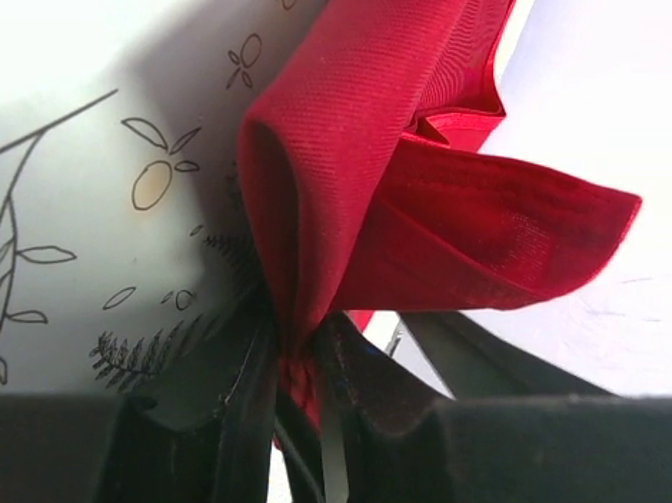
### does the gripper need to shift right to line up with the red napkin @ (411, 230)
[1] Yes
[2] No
1

